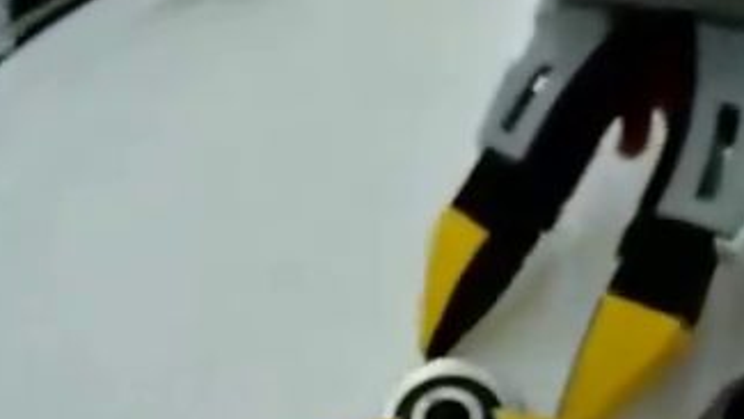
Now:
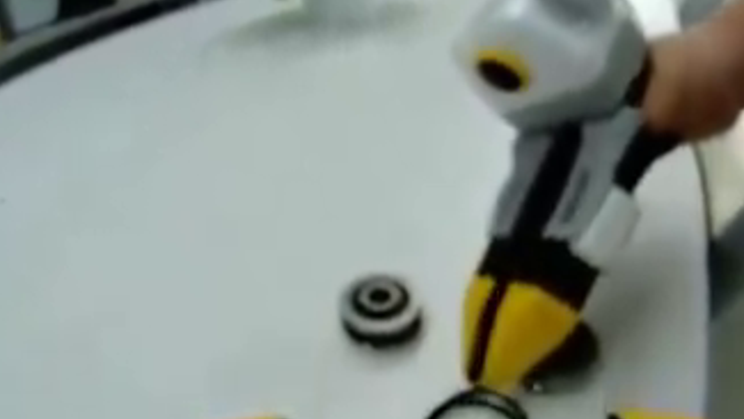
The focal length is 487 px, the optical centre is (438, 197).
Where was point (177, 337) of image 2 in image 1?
out of view
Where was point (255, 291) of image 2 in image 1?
[248, 392]
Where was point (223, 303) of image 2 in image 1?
out of view
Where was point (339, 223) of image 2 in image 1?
[361, 240]
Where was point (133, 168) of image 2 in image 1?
[69, 188]
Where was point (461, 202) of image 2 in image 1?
hidden
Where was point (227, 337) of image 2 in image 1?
out of view
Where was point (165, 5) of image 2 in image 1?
out of view
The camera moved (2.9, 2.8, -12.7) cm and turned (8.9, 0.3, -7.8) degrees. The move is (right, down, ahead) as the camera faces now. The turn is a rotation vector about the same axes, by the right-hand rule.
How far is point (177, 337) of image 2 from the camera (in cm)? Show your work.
Same point in image 1: out of view, so can't triangulate
Depth ≈ 23.6 cm
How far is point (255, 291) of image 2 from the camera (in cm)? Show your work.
Same point in image 1: (248, 392)
Lens distortion: too large to triangulate
Depth ≈ 27.1 cm
